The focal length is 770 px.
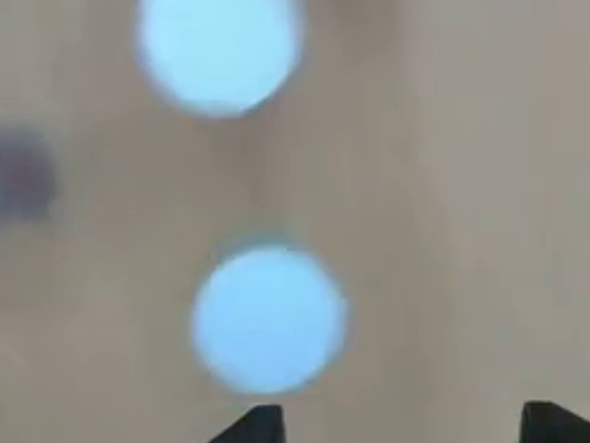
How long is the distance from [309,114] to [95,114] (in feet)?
0.169

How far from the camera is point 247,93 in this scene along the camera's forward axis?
0.131 meters

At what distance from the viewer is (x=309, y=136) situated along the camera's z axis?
195 mm

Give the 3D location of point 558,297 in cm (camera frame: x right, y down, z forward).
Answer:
(7.2, 2.1, 20.5)

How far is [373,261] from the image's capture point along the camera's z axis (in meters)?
0.200

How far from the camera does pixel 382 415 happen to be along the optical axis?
0.674ft

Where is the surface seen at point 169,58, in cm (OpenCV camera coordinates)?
(-2.0, -2.6, 13.0)

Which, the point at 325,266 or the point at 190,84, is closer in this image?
the point at 190,84

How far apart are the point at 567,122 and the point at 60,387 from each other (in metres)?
0.148

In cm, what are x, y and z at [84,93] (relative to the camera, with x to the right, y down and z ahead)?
(-5.0, -3.0, 19.0)

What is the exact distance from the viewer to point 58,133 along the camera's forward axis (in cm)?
19.1

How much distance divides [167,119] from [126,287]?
43mm

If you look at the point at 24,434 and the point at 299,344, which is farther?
the point at 24,434

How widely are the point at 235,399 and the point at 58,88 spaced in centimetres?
8.9

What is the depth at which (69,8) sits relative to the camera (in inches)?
7.40

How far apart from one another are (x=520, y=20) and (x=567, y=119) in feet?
0.092

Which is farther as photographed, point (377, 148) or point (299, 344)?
point (377, 148)

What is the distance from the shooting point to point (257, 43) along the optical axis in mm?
131

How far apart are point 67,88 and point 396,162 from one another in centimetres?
8.2

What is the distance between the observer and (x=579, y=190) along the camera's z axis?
0.663 ft

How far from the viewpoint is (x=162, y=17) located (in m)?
0.130
